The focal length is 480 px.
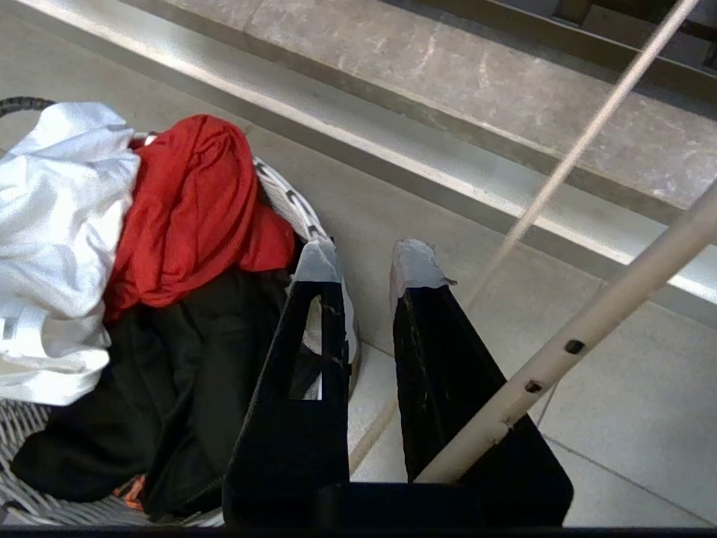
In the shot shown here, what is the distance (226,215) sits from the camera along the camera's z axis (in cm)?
39.9

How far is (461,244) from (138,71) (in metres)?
0.635

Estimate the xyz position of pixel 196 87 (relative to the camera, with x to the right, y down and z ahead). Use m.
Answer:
(-0.264, -0.297, 0.779)

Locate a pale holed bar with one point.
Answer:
[628, 291]

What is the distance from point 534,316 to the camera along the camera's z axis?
2.316 feet

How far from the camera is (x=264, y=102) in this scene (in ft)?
2.375

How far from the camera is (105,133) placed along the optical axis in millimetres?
396

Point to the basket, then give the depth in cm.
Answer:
(2, 440), 41.3 cm

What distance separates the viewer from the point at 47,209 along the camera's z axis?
34.9cm

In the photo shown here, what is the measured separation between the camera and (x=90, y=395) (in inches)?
17.11

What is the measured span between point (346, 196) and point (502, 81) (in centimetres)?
33.5

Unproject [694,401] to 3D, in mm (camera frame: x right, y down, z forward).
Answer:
(443, 175, 662)

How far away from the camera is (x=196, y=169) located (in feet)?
1.249

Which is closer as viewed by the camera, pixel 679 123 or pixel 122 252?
pixel 122 252

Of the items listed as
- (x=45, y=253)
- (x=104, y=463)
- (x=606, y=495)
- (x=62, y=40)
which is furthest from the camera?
(x=62, y=40)

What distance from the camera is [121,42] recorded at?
0.761 m

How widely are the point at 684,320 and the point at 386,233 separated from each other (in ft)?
1.385

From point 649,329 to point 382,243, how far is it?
0.384m

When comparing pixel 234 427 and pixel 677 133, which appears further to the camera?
pixel 677 133
